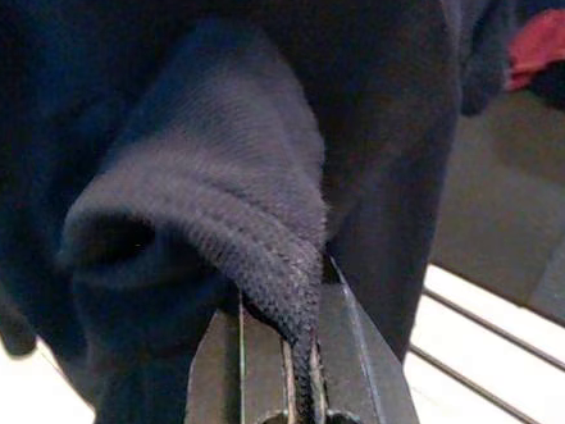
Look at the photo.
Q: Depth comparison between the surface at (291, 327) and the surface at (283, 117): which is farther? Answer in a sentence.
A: The surface at (283, 117) is the farther one.
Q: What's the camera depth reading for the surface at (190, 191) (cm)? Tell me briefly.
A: Around 7.8cm.
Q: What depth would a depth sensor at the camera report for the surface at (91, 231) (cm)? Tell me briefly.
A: Around 8.9cm.
